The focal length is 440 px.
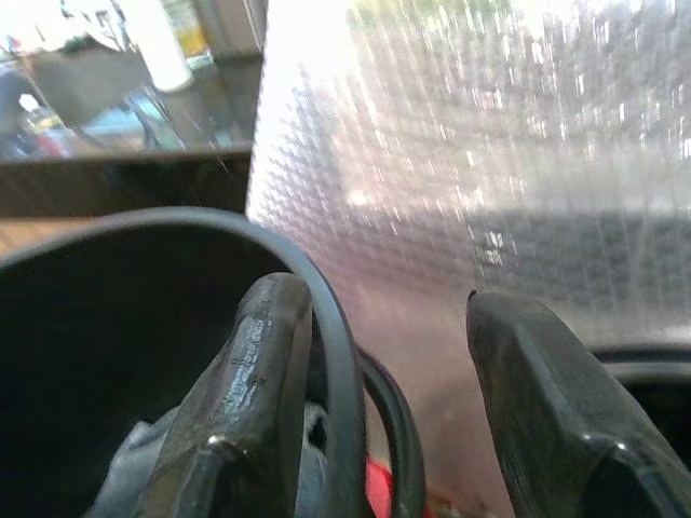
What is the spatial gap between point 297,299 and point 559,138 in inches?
5.04

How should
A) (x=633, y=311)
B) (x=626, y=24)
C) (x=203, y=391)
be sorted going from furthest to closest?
(x=633, y=311)
(x=626, y=24)
(x=203, y=391)

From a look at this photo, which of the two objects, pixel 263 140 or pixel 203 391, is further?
pixel 263 140

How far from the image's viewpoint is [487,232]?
19.7 centimetres

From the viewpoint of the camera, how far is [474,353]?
0.096 m

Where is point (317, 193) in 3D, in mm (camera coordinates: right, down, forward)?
(-15, -35, 235)

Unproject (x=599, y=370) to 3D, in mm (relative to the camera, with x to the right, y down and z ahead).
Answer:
(37, 16, 65)

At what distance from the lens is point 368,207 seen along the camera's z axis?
0.222 m

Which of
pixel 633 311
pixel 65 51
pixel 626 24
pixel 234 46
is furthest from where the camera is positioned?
pixel 65 51

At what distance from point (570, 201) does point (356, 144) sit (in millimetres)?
95

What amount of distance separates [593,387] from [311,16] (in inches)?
6.92

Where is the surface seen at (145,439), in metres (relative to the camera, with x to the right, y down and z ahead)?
(-0.155, 0.138, 0.338)

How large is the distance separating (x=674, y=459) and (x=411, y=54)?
0.154 m

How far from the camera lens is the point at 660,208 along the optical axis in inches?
6.38

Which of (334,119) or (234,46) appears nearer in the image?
(334,119)

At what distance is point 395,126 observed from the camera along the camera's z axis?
7.45 inches

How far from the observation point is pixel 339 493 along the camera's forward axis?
118 mm

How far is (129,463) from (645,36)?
391 mm

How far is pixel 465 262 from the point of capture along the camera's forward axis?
21.3cm

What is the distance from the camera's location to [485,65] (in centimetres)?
15.9

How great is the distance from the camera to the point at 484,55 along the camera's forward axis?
0.515 feet

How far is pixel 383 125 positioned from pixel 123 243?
0.182 m

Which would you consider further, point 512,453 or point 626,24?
point 626,24
